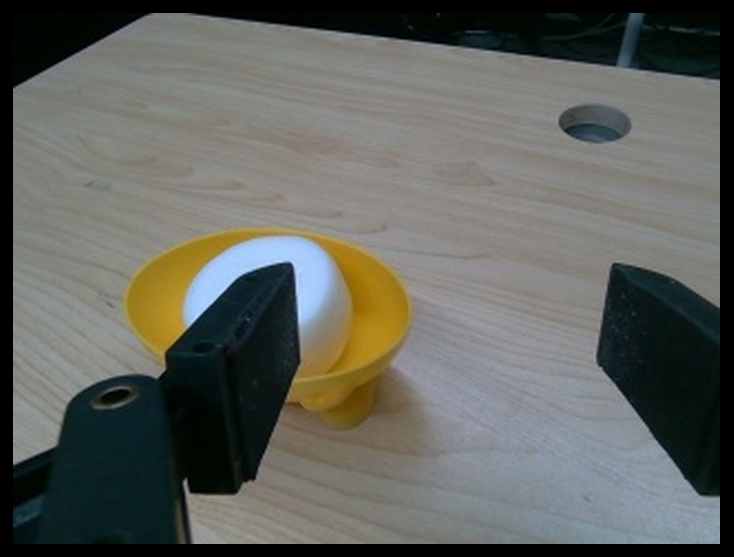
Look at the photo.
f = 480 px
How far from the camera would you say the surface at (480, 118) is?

358mm

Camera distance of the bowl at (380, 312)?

204mm

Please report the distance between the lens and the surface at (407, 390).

223mm

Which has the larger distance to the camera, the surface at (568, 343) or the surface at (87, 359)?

the surface at (87, 359)

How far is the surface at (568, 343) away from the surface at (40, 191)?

393mm

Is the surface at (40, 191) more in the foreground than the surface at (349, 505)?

no

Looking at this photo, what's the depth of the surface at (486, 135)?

342mm

